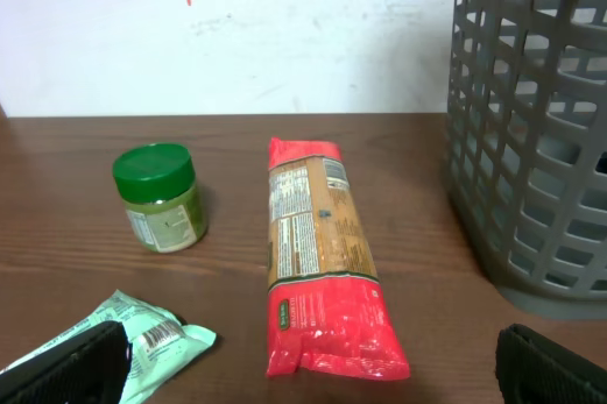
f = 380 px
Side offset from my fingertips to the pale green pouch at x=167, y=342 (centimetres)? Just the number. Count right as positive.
-9.1
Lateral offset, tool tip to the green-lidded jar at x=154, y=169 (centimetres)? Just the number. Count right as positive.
-13.2
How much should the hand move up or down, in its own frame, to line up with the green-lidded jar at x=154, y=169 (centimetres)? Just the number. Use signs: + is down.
3.7
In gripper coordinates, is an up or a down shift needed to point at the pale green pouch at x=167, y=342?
down
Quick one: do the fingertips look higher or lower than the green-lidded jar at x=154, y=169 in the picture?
lower
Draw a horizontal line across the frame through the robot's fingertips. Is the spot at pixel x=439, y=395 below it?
yes
